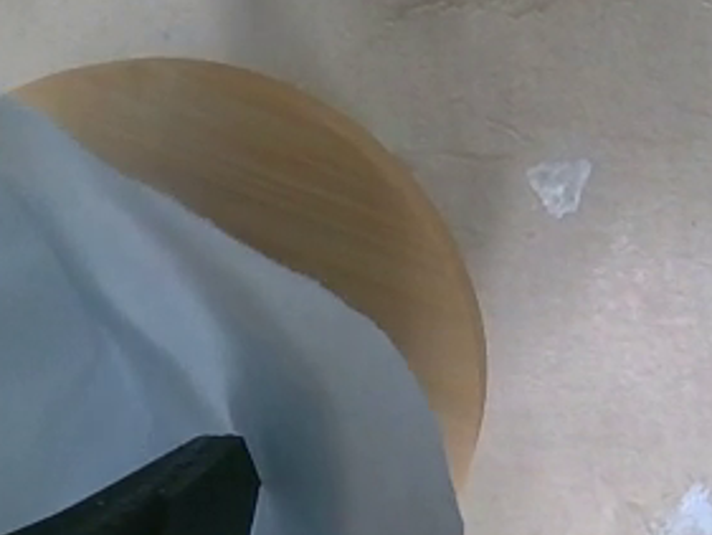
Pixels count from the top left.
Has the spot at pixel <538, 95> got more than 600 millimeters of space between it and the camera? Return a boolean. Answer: false
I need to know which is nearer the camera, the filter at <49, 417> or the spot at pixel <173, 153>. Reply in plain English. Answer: The filter at <49, 417> is closest.
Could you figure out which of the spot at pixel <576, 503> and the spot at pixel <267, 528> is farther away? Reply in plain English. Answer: The spot at pixel <576, 503>, I'd say.
